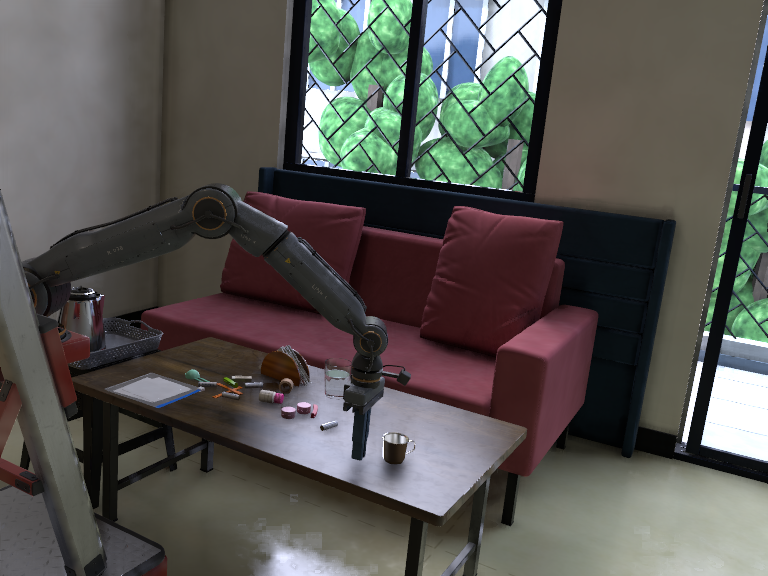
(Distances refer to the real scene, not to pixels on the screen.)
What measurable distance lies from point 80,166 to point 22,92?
16.95 inches

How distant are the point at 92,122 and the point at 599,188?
2316 mm

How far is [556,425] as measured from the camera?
2389 millimetres

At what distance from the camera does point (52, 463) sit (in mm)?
1348

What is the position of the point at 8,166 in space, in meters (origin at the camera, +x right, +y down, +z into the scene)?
(-1.582, -0.512, 2.985)

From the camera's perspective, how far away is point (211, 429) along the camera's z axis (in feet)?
5.57

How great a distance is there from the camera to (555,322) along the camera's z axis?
2485 mm

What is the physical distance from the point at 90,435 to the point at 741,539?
6.739ft

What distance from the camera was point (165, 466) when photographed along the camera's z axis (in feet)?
7.20

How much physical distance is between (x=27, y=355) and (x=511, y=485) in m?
1.48

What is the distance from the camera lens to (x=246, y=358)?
2220 mm

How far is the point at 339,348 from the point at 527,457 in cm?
78.0

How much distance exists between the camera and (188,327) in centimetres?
268.9

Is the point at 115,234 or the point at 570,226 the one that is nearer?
the point at 115,234

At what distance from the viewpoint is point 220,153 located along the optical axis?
3590mm

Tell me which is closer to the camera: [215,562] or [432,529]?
[215,562]

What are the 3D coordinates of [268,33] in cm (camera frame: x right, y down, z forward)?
(-54.8, -120.7, 335.9)

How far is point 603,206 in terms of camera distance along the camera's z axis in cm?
281.0

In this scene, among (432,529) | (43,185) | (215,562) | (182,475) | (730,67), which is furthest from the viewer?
(43,185)

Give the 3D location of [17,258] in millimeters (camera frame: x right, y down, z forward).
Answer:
(-625, -50, 1208)

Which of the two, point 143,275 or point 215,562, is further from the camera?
point 143,275

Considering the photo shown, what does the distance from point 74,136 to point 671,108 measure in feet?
8.43

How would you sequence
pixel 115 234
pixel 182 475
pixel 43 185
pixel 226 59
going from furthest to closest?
pixel 226 59 > pixel 43 185 > pixel 182 475 > pixel 115 234
